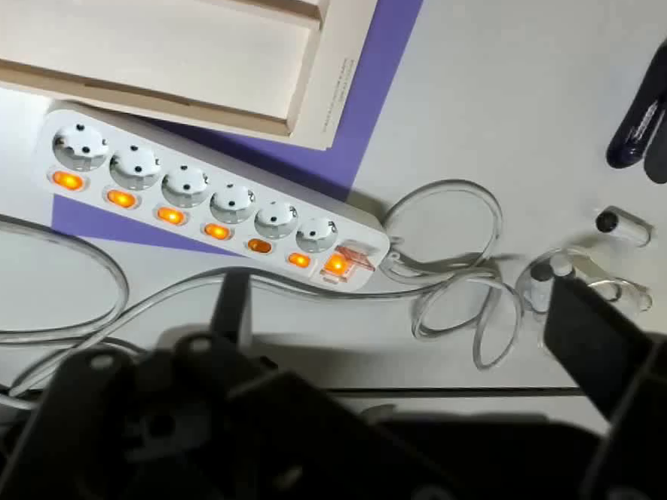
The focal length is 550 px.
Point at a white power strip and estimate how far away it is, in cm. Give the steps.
Location: (113, 163)
Edge pixels: (39, 135), (383, 258)
Span in the image = sqrt((383 - 39)^2 + (258 - 135)^2) = 365 px
Actual span: about 32.0 cm
Depth = focal length * actual span / span in the image = 550 * 32.0 / 365 = 48.2 cm
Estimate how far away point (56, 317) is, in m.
0.55
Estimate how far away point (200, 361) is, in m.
0.11
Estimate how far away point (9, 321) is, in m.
0.54
